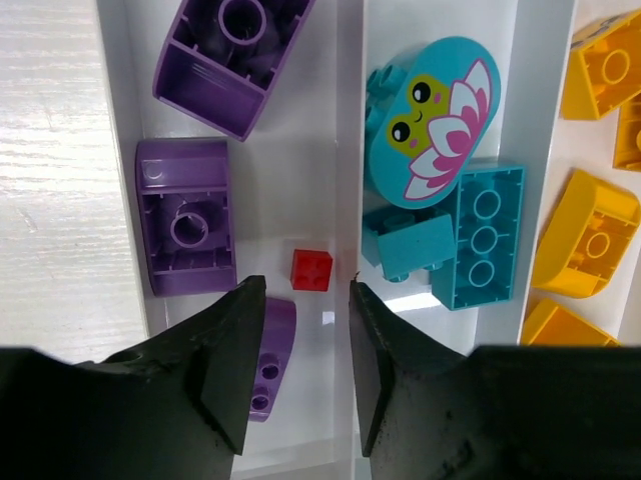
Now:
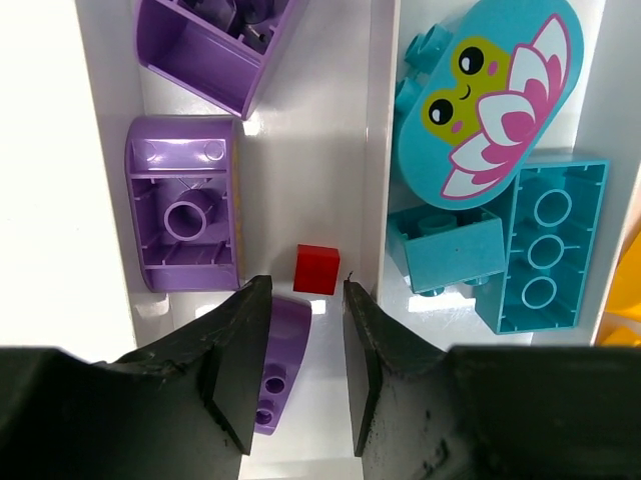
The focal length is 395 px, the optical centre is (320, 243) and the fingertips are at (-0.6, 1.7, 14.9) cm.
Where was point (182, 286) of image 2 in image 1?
[186, 289]
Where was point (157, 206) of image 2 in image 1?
[160, 219]
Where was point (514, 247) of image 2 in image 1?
[460, 237]
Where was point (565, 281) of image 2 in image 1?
[500, 263]
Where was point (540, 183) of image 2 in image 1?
[476, 185]
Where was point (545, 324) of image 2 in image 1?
[488, 299]
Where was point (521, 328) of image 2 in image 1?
[470, 304]
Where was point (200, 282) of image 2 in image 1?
[203, 284]
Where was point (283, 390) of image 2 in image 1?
[277, 376]
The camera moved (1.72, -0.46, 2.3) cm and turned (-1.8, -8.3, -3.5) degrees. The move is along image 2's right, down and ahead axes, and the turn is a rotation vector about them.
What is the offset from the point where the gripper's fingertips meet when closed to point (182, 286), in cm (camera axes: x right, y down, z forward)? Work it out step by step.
Same point in image 1: (186, 289)
Lens distortion: small
With the camera's turn undone = (186, 289) rotated by (1.8, 8.3, 3.5) degrees = (245, 269)
Disparity in x = 245 - 182 = 63 px
Pixels from centre = 245 - 320 = -75 px
Depth = (focal length * move right - pixels from centre * move ahead) / disparity = (395 * 1.72 - (-75) * 2.3) / 63 = (679.4 - (-172.5)) / 63 = 851.9 / 63 = 13.5 cm
Right of the camera = (x - centre x) * depth / focal length = (182 - 320) * 13.5 / 395 = -4.7 cm
Down from the camera = (y - centre y) * depth / focal length = (286 - 243) * 13.5 / 395 = 1.5 cm
Offset = (right, down, depth) - fingertips = (-4.7, 1.5, 13.5) - (-0.6, 1.7, 14.9) = (-4.1, -0.2, -1.4) cm
Would closing now pinch that exact spot? maybe
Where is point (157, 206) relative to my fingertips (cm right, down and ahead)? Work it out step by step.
Same point in image 1: (160, 219)
Lens distortion: small
With the camera's turn undone = (160, 219) rotated by (1.8, 8.3, 3.5) degrees = (225, 200)
Disparity in x = 225 - 157 = 68 px
Pixels from centre = 225 - 320 = -95 px
Depth = (focal length * move right - pixels from centre * move ahead) / disparity = (395 * 1.72 - (-95) * 2.3) / 68 = (679.4 - (-218.5)) / 68 = 897.9 / 68 = 13.2 cm
Right of the camera = (x - centre x) * depth / focal length = (157 - 320) * 13.2 / 395 = -5.4 cm
Down from the camera = (y - centre y) * depth / focal length = (206 - 243) * 13.2 / 395 = -1.2 cm
Offset = (right, down, depth) - fingertips = (-5.4, -1.2, 13.2) - (-0.6, 1.7, 14.9) = (-4.8, -2.9, -1.7) cm
Would closing now pinch that exact spot? no
